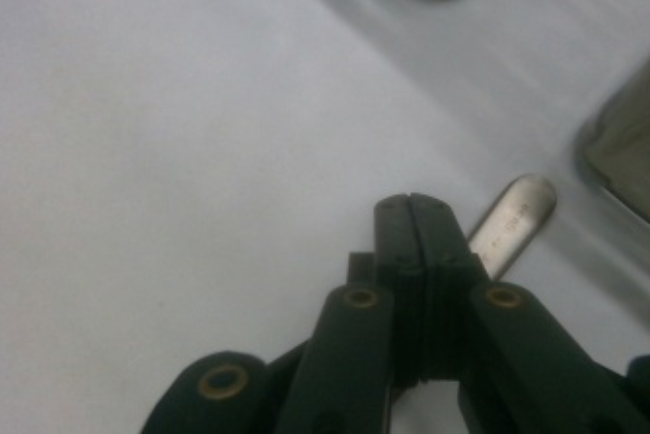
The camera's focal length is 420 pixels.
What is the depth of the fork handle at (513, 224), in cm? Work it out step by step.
Real size ≈ 1.3 cm
Endpoints: (490, 206), (530, 238)
Apparent size = √((530 - 490)² + (238 - 206)²) = 51 px
Distance = focal length · real size / apparent size = 420 · 1.3 / 51 = 10.7 cm
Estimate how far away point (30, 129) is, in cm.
13.2
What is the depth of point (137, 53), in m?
0.134
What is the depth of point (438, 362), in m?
0.078
